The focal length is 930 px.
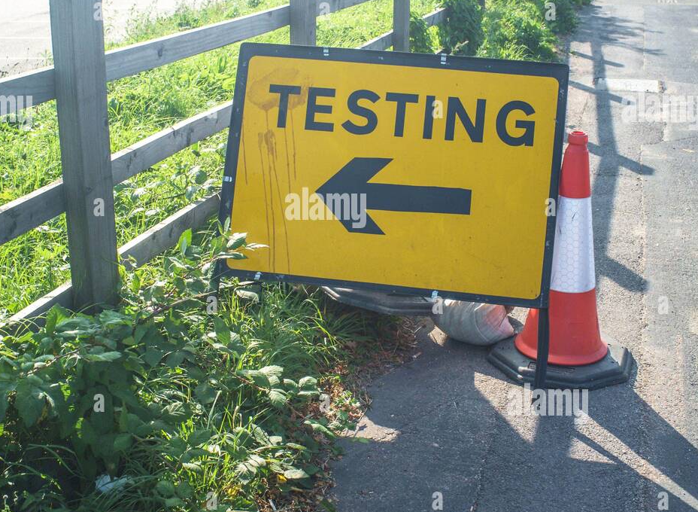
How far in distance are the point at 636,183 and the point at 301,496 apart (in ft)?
15.6

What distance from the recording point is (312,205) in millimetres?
4443

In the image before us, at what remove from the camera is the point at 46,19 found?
15.8 metres

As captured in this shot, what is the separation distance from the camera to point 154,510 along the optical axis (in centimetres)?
307

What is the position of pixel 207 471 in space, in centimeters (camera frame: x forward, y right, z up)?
(326, -50, -76)

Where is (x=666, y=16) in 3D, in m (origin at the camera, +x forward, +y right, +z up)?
(16.86, 5.74, 4.34)

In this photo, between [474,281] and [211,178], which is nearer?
[474,281]

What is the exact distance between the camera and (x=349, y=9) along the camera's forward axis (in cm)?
1504

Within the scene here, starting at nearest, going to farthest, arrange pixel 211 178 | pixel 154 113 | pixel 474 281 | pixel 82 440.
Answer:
pixel 82 440, pixel 474 281, pixel 211 178, pixel 154 113

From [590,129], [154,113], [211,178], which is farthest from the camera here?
[590,129]

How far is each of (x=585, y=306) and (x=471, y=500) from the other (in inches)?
53.3

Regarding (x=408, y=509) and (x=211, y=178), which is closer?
(x=408, y=509)

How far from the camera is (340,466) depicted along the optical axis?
142 inches

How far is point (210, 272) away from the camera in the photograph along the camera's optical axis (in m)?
4.03

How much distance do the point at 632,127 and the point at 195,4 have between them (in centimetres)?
905

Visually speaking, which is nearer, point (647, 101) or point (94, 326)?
point (94, 326)

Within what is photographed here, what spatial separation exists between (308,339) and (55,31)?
1769mm

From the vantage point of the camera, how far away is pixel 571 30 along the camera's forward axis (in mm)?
14742

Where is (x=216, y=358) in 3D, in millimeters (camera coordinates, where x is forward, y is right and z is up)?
(3915, -559, -435)

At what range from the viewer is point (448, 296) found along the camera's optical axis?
430 cm

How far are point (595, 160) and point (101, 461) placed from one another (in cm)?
568

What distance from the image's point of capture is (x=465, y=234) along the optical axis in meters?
4.31

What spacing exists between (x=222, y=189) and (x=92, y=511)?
1847 millimetres
